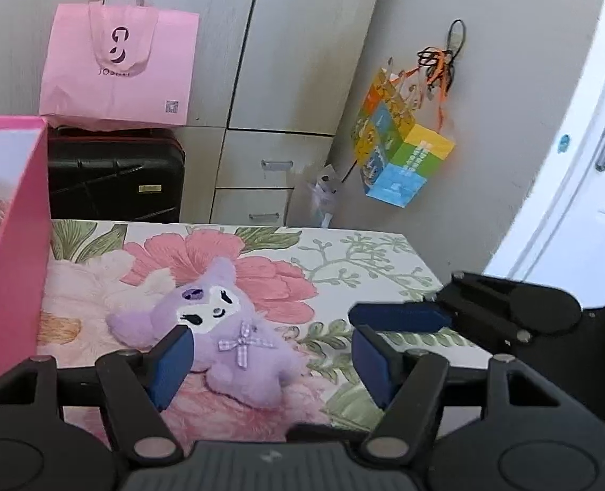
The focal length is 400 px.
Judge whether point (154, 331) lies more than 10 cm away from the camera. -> yes
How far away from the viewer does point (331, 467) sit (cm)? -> 5.5
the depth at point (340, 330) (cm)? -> 31.8
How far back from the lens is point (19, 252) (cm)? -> 17.7
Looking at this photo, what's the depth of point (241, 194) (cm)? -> 115.7
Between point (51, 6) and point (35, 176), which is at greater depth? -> point (51, 6)
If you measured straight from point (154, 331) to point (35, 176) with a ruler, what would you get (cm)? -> 12.9
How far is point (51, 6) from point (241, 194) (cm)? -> 74.4
